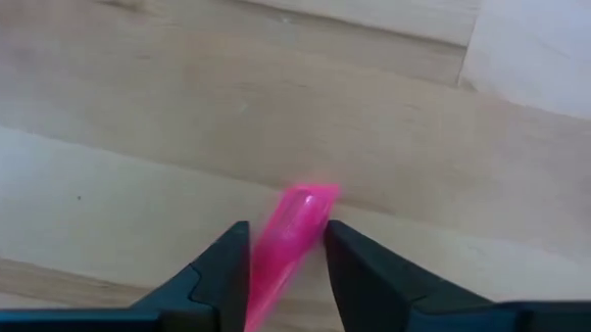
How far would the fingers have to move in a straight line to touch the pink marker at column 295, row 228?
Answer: 0.3 centimeters
